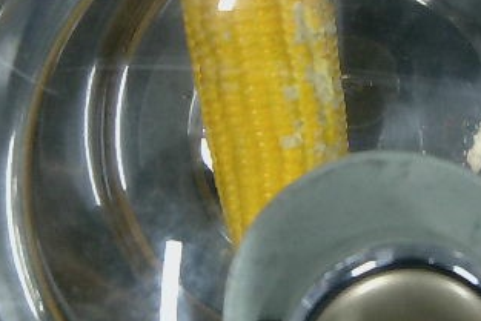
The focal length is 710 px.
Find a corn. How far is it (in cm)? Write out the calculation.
Position in the image: (257, 9)
Endpoints: (196, 84), (337, 61)
Size in the image = √((337 − 196)² + (84 − 61)²) = 143 px
Actual size ≈ 4.7 cm
Depth = focal length × actual size / size in the image = 710 × 4.7 / 143 = 23.3 cm
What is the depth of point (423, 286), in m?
0.136
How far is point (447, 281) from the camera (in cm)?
13.6
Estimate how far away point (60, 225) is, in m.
0.227
